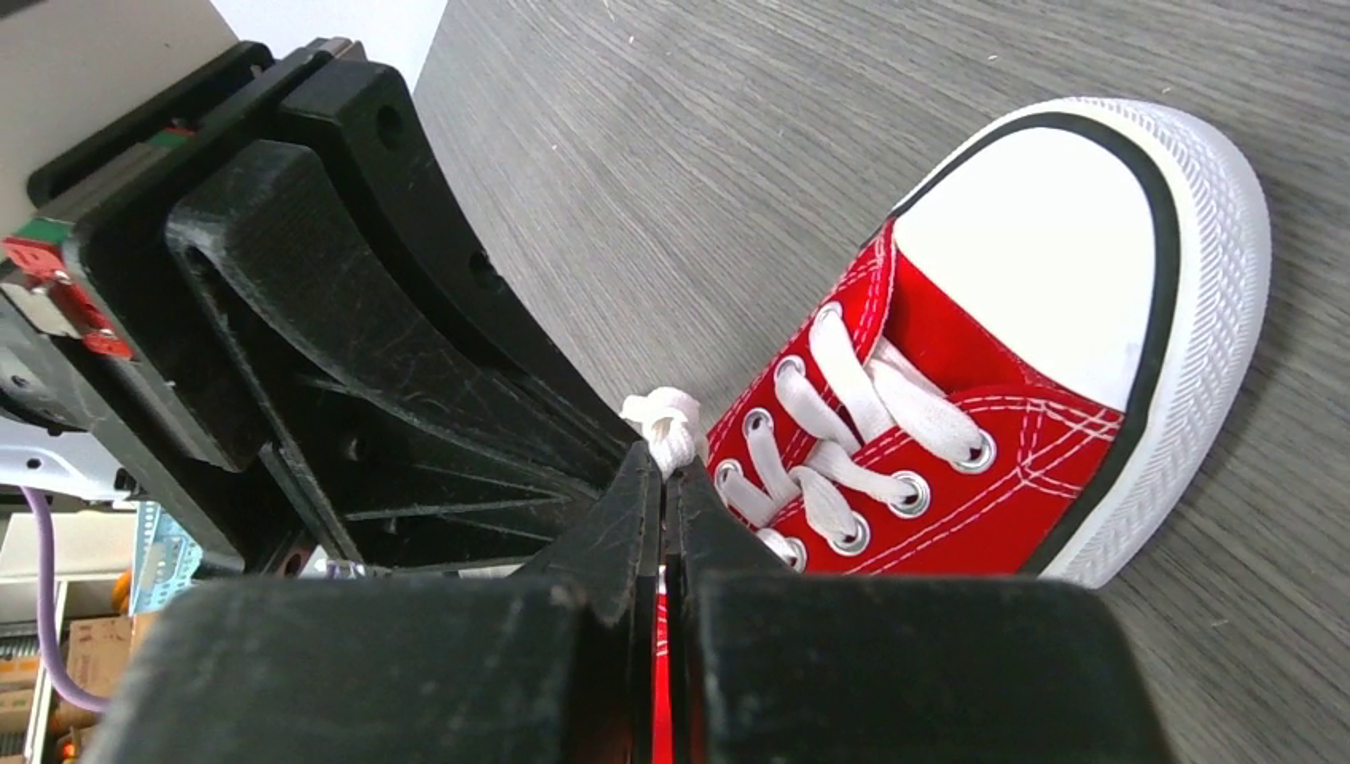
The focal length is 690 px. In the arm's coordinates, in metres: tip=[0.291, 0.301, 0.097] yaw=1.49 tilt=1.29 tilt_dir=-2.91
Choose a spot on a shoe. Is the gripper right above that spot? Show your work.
Shoe: pixel (971, 425)
Spot straight below the gripper: (758, 476)
Offset right in the image ≈ 0.052 m
Offset up in the image ≈ 0.005 m
Image right, in the arm's axes = (cos(yaw), sin(yaw)) = (cos(1.49), sin(1.49)) = (0.081, 0.997)
Image up, in the arm's axes = (-sin(yaw), cos(yaw)) = (-0.997, 0.081)
Move = offset right · image right + offset up · image up = 0.052 · (0.081, 0.997) + 0.005 · (-0.997, 0.081) = (-0.001, 0.052) m
Goal = tip + move = (0.291, 0.301) + (-0.001, 0.052) = (0.290, 0.353) m
Distance to move = √((-0.001)² + 0.052²) = 0.052 m
Lined up (within 0.02 m)? 0.052 ≥ 0.02, so no
